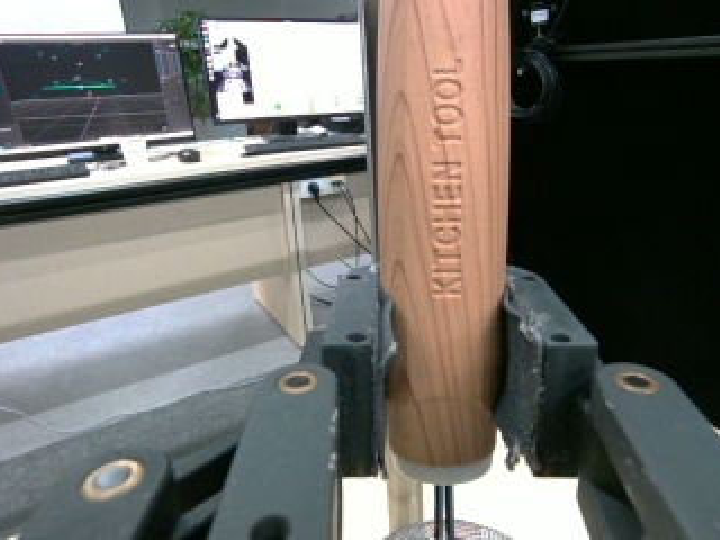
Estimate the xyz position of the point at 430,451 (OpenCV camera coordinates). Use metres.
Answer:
(0.014, 0.035, 0.093)

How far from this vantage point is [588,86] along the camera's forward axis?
1.03 meters

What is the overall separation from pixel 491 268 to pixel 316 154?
1545mm

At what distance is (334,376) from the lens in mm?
72

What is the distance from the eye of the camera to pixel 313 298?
230.6 centimetres

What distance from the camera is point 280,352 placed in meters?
1.99

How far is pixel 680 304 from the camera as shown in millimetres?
944

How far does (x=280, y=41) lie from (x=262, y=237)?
77.6 centimetres

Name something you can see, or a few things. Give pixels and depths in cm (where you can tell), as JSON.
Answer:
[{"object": "handle", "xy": [446, 226], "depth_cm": 8.7}, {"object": "thin metal shaft", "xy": [439, 507]}]

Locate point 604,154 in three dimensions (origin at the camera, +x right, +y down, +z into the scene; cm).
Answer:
(53.7, -25.5, 103.2)

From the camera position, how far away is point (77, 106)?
1.71m

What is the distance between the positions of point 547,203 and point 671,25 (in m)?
0.45

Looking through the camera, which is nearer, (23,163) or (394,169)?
(394,169)

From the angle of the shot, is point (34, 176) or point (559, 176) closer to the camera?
point (559, 176)

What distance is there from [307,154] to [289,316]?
2.303 feet

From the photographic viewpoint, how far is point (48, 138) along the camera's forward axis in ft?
5.58

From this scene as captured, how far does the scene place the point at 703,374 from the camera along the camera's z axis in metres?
0.93

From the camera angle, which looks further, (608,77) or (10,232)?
(10,232)
